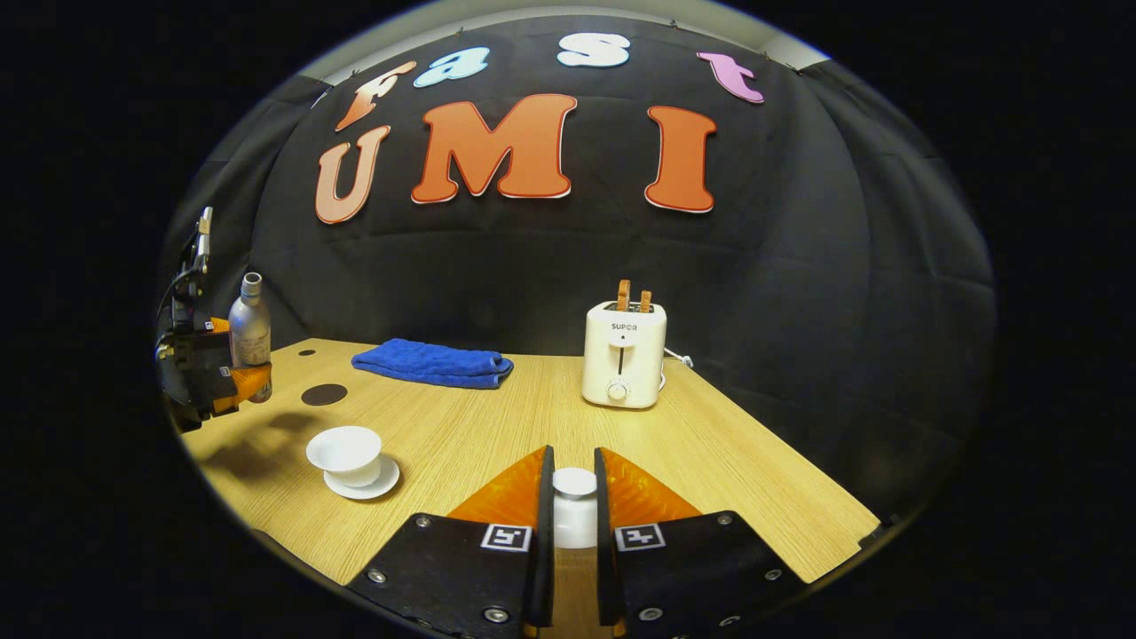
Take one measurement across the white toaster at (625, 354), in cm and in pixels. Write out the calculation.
Physical size ≈ 12.1 cm
Edge pixels: (584, 351), (662, 357)
Apparent size = √((662 - 584)² + (357 - 351)²) = 78 px
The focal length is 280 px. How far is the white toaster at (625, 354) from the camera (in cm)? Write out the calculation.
Distance = focal length × physical size / apparent size = 280 × 12.1 / 78 = 43.4 cm
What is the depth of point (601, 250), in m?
0.59
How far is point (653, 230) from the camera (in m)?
0.57
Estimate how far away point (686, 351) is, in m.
0.68
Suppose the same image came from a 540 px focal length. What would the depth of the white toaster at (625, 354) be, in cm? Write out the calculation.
Distance = focal length × physical size / apparent size = 540 × 12.1 / 78 = 83.8 cm
